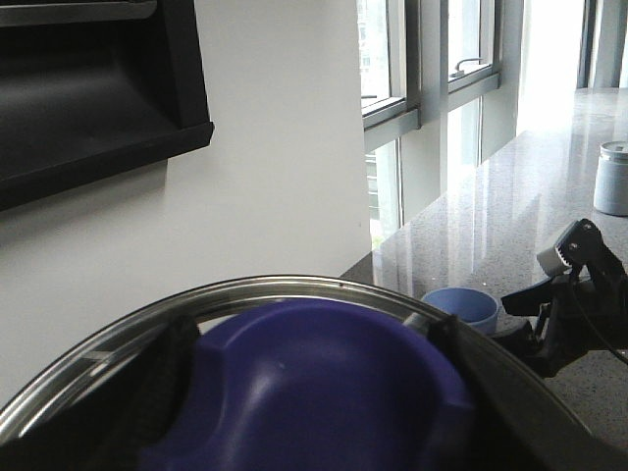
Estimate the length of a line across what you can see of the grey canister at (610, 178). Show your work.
Real size ≈ 15.1 cm
Opposite edges: (610, 141), (610, 215)
Apparent size = 215 - 141 = 74 px
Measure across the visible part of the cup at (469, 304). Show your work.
Real size ≈ 7.8 cm
Opposite edges: (440, 288), (496, 319)
Apparent size = √((496 - 440)² + (319 - 288)²) = 64 px
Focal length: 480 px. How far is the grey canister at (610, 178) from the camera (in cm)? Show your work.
Distance from the camera = focal length · real size / apparent size = 480 · 15.1 / 74 = 97.9 cm
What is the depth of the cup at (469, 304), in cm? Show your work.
Distance from the camera = focal length · real size / apparent size = 480 · 7.8 / 64 = 58.5 cm
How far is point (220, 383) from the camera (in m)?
0.087
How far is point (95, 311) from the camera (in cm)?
46.9
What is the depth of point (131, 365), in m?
0.086
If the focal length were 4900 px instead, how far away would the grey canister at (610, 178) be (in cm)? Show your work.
Distance from the camera = focal length · real size / apparent size = 4900 · 15.1 / 74 = 999.9 cm
